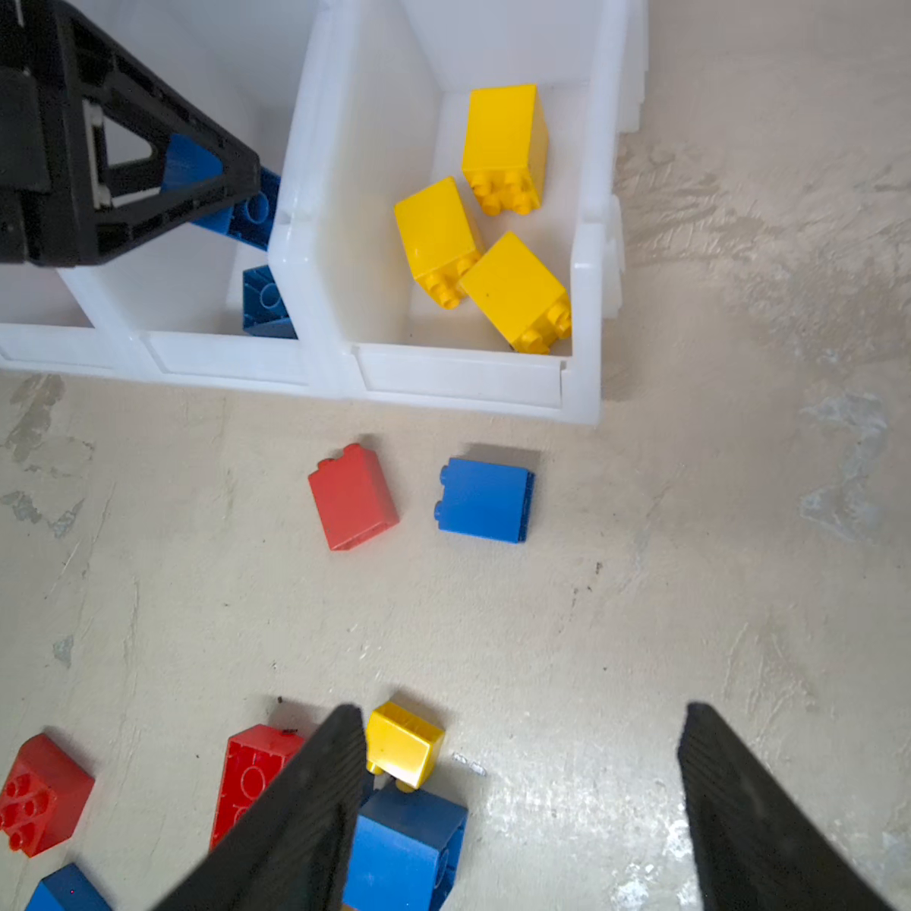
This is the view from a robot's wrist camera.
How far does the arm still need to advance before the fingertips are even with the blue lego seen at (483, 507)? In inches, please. Approx. 5.3 inches
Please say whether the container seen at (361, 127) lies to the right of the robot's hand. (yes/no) No
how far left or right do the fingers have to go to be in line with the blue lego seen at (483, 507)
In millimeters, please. 16 millimeters left
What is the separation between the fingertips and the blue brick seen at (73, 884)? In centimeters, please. Approx. 33.6 centimeters
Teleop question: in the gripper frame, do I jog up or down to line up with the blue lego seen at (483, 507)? Down
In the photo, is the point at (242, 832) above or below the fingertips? Below
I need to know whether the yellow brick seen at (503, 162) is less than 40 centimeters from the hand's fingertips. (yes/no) Yes
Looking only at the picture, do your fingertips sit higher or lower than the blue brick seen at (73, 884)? Higher
